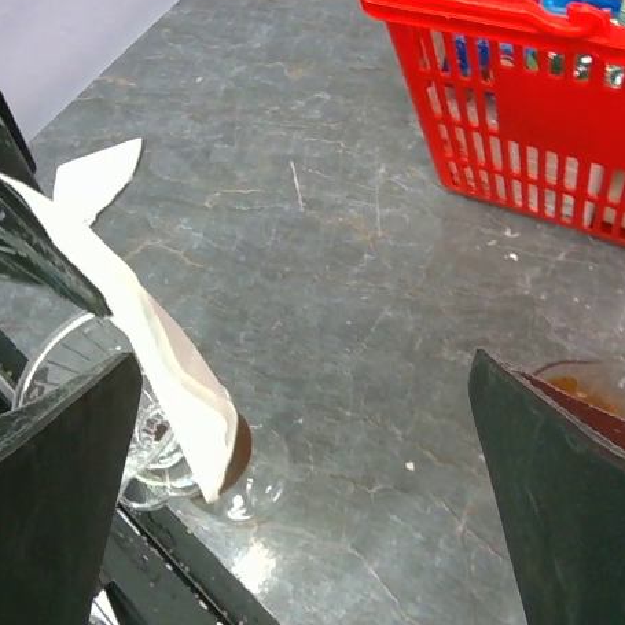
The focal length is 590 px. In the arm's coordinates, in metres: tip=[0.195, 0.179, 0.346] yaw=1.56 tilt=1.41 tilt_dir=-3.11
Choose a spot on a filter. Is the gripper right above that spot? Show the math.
Filter: at (144, 323)
Spot straight below the gripper: (423, 539)
Gap right in the picture ≈ -0.068 m
Gap up in the picture ≈ 0.039 m
Picture right, in the arm's axes = (cos(yaw), sin(yaw)) = (cos(1.56), sin(1.56)) = (0.011, 1.000)
Picture up, in the arm's axes = (-sin(yaw), cos(yaw)) = (-1.000, 0.011)
Move = gap right · picture right + gap up · picture up = -0.068 · (0.011, 1.000) + 0.039 · (-1.000, 0.011) = (-0.040, -0.068) m
New position = tip + move = (0.195, 0.179) + (-0.040, -0.068) = (0.155, 0.111) m
Distance to move = √((-0.040)² + (-0.068)²) = 0.079 m
Lined up (within 0.02 m)? 0.079 ≥ 0.02, so no
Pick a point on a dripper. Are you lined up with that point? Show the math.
Dripper: at (61, 357)
Spot straight below the gripper: (423, 539)
Gap right in the picture ≈ -0.181 m
Gap up in the picture ≈ 0.080 m
Picture right, in the arm's axes = (cos(yaw), sin(yaw)) = (cos(1.56), sin(1.56)) = (0.011, 1.000)
Picture up, in the arm's axes = (-sin(yaw), cos(yaw)) = (-1.000, 0.011)
Move = gap right · picture right + gap up · picture up = -0.181 · (0.011, 1.000) + 0.080 · (-1.000, 0.011) = (-0.082, -0.180) m
New position = tip + move = (0.195, 0.179) + (-0.082, -0.180) = (0.113, -0.001) m
Distance to move = √((-0.082)² + (-0.180)²) = 0.198 m
Lined up (within 0.02 m)? 0.198 ≥ 0.02, so no
